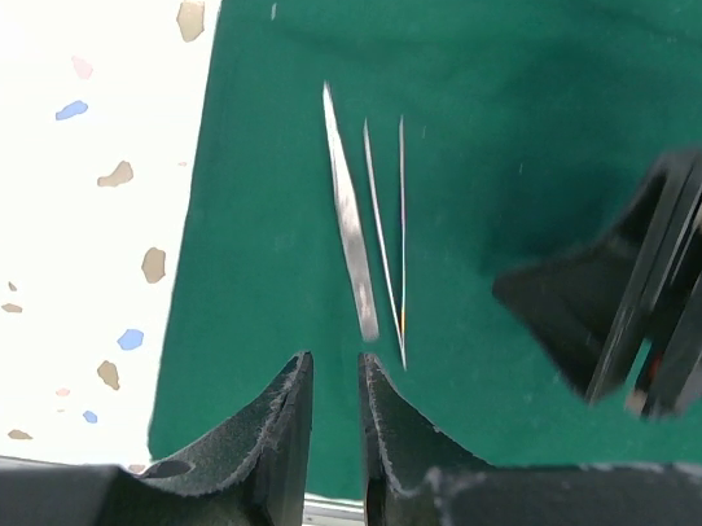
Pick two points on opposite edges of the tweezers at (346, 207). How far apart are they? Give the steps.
Physical size ≈ 13.2 cm
Endpoints: (323, 90), (372, 339)
Size in pixels = √((372 - 323)² + (339 - 90)²) = 254 px
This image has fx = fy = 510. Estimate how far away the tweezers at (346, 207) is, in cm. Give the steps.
Distance from the camera = focal length × physical size / size in pixels = 510 × 13.2 / 254 = 26.5 cm
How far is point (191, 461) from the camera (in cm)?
7.3
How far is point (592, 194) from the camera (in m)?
0.264
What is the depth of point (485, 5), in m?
0.228
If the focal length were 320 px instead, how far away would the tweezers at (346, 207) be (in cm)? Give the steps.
Distance from the camera = focal length × physical size / size in pixels = 320 × 13.2 / 254 = 16.6 cm
